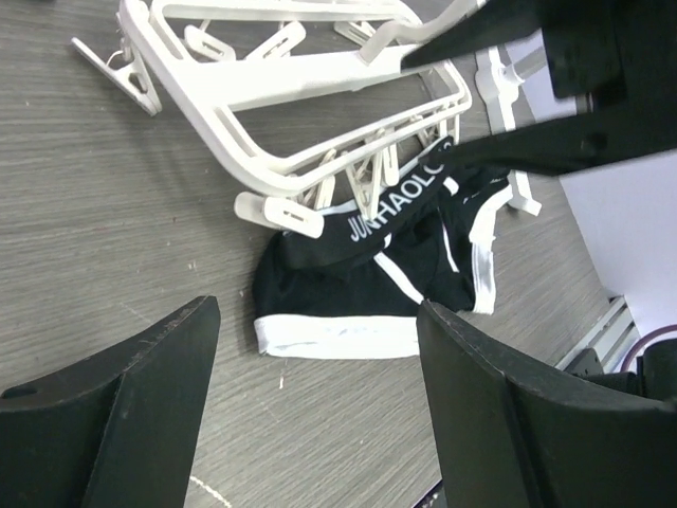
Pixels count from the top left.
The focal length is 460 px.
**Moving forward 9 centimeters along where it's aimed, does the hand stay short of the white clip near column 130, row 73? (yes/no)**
Yes.

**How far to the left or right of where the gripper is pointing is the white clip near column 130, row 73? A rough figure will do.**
That's 10 centimeters to the left.

